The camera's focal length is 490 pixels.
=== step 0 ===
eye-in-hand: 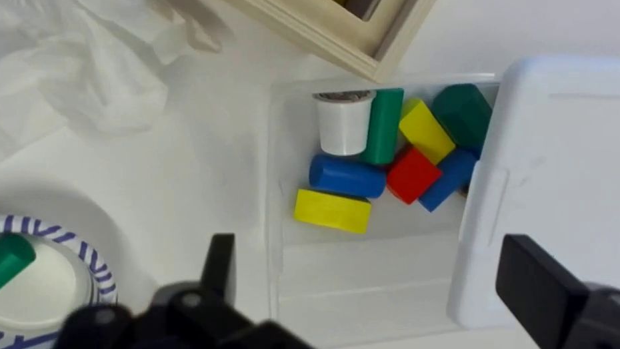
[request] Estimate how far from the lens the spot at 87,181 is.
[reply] approximately 37.6 cm
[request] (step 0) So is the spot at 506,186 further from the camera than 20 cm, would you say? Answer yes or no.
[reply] yes
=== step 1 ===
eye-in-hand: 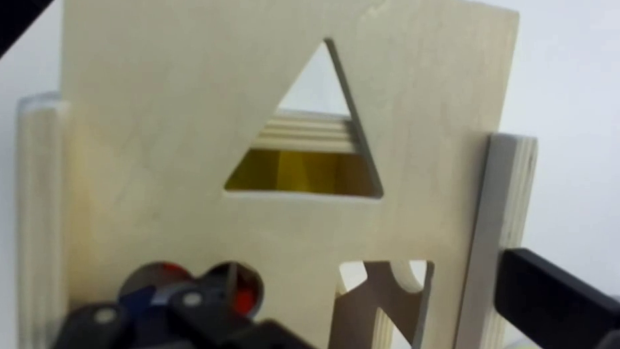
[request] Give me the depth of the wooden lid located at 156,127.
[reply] approximately 12.1 cm
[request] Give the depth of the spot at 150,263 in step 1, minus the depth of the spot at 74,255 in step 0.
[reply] -26.4 cm
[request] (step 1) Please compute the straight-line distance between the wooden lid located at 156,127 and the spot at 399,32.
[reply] approximately 7.2 cm
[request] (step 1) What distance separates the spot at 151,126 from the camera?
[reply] approximately 12.0 cm
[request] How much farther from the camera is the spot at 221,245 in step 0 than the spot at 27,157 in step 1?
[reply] 3.8 cm
